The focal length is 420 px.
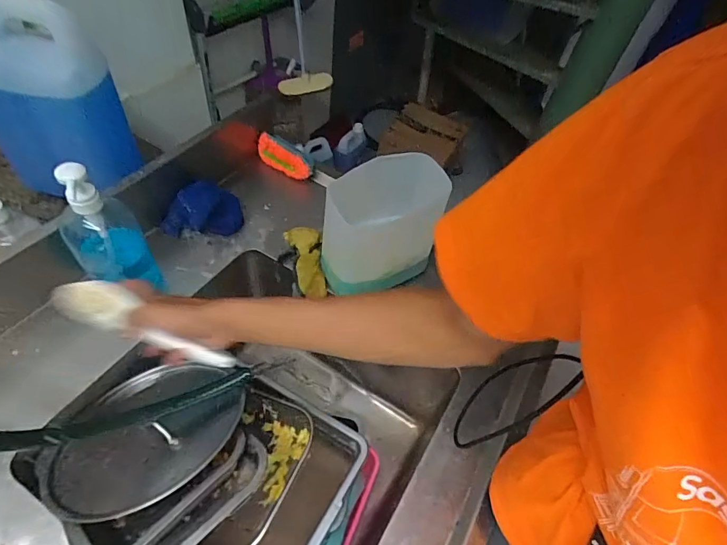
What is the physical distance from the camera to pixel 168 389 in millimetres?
673

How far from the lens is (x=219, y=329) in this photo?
46.1cm

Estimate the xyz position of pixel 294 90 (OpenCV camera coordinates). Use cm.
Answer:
(-24.7, -66.5, 154.6)

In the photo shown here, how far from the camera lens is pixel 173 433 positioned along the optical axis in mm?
568

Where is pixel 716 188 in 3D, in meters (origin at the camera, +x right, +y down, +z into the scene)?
(0.153, -0.036, 0.172)

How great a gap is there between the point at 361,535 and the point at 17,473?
0.551 m

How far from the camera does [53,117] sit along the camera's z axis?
64.3 centimetres

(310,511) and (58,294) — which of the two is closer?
(58,294)

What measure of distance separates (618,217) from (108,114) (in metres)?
0.713

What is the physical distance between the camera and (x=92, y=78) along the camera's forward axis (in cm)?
61.0

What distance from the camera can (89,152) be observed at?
0.701 meters

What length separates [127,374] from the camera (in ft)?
2.160

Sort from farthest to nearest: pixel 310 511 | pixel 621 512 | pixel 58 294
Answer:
pixel 310 511 > pixel 58 294 > pixel 621 512

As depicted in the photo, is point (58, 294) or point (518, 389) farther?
point (518, 389)

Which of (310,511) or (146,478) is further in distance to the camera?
(310,511)

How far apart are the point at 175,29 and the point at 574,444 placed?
3.927 feet

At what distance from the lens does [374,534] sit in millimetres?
805

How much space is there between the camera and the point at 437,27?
70.23 inches

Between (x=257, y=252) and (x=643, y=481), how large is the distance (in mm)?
682

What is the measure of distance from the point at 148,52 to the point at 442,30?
113.7 cm

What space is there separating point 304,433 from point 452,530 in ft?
0.858

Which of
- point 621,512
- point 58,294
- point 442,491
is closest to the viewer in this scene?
point 621,512

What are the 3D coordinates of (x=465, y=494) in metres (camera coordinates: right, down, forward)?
(0.142, 0.306, 0.569)
